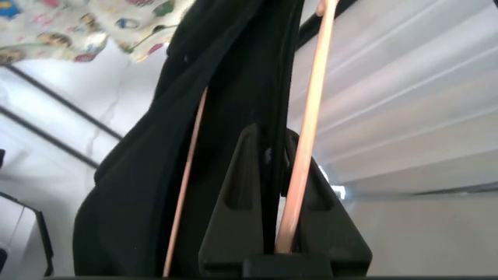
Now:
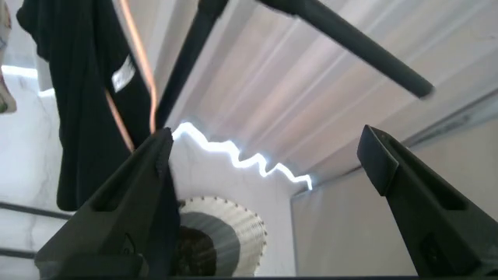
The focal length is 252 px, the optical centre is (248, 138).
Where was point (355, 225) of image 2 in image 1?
[378, 252]
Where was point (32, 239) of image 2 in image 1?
[92, 148]
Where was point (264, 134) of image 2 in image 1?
[318, 132]
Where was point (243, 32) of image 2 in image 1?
[345, 23]
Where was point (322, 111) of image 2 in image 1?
[389, 128]
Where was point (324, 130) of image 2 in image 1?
[382, 148]
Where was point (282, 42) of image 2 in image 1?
[380, 45]
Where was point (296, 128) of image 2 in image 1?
[353, 136]
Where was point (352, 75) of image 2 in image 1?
[439, 102]
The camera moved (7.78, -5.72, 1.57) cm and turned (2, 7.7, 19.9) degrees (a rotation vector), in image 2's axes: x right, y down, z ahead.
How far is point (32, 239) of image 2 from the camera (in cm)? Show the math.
Match in image 1: (92, 148)
Lens distortion: too large to triangulate
Depth ~ 86.6 cm
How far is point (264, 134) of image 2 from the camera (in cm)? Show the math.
Match in image 1: (318, 132)
Lens distortion: small
With the camera's turn undone = (318, 132) rotated by (-2, -7.7, -19.9) degrees = (279, 124)
Parallax in x = 279 - 264 = 15 px
Pixels from centre = 279 - 248 = 31 px
Depth = (focal length * move right - pixels from centre * move ahead) / parallax = (252 * 7.78 - 31 * 1.57) / 15 = (1960.56 - 48.67) / 15 = 1911.89 / 15 = 127.5 cm
